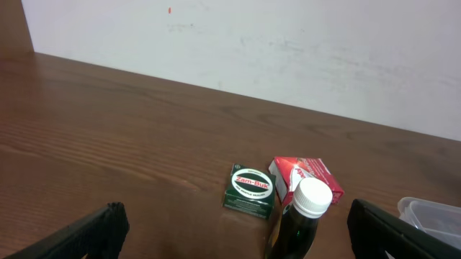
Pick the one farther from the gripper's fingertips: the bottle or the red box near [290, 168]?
the red box
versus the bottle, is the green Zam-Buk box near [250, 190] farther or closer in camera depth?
farther
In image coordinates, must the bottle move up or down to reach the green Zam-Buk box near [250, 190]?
up
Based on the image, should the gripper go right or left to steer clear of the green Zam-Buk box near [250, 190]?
left
